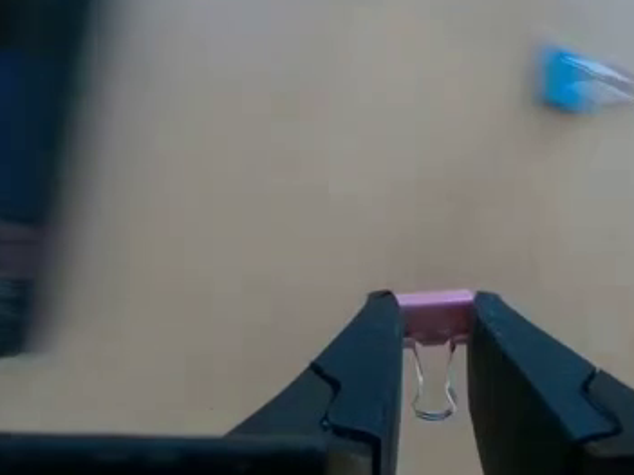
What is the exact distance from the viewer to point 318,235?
162mm

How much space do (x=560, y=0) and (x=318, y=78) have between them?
72mm

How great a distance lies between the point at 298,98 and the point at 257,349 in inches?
2.79

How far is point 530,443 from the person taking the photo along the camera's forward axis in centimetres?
6.6

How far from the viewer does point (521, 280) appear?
0.15 meters

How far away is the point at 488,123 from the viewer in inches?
6.22

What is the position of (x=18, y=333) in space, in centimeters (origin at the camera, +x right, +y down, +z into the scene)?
(-8.3, 2.7, 17.1)

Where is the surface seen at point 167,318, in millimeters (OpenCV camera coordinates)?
(-41, 22, 166)

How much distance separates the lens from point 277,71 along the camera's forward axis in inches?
6.59

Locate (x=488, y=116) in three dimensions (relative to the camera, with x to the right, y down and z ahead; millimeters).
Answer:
(48, -34, 158)

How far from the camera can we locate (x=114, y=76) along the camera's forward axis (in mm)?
174

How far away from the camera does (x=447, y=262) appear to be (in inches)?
6.18

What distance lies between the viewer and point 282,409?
0.210 ft

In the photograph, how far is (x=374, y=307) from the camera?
9.6 centimetres

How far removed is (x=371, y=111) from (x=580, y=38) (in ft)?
0.20

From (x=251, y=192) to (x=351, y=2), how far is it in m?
0.06

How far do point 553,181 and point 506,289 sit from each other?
0.03 meters

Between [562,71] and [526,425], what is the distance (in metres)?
0.12
